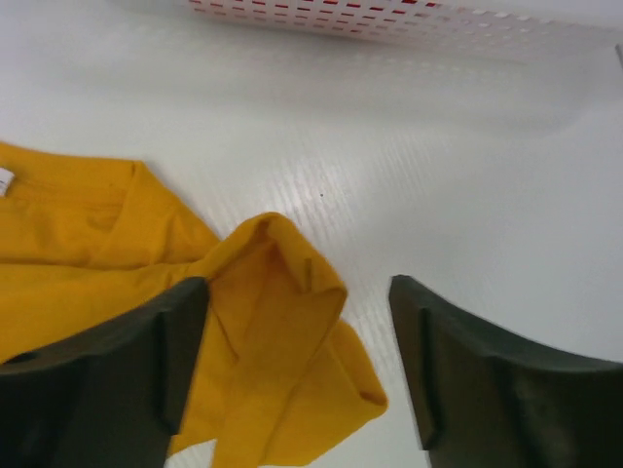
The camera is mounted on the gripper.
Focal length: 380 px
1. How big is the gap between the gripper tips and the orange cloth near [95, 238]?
Estimated at 12.6 centimeters.
